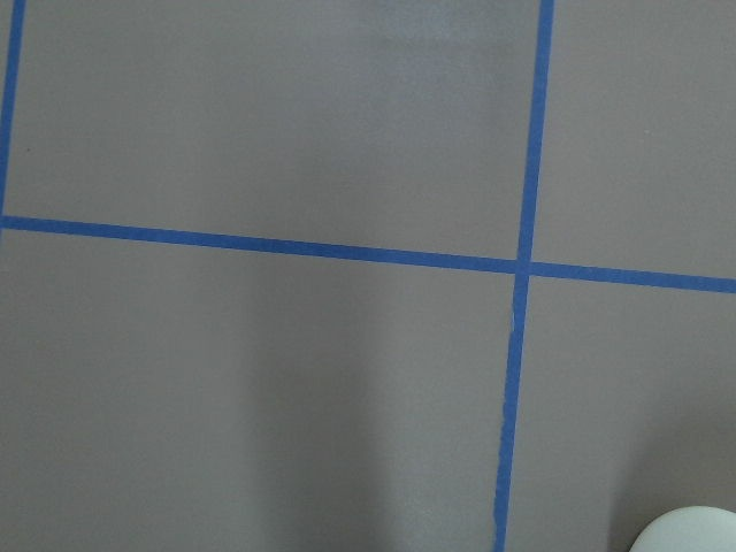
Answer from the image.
What's the depth to the point at 428,342 (m)? Digits only.
0.387

What's the depth to the point at 165,167 (m)? Digits only.
0.401

What's the depth to the point at 347,513 (m)? Digits only.
0.391

What's the depth to the point at 229,285 (m)? Digits only.
0.397

What's the depth to the point at 386,44 (m)? Digits only.
0.390

What's the depth to the point at 27,403 (m)? Digits only.
0.408

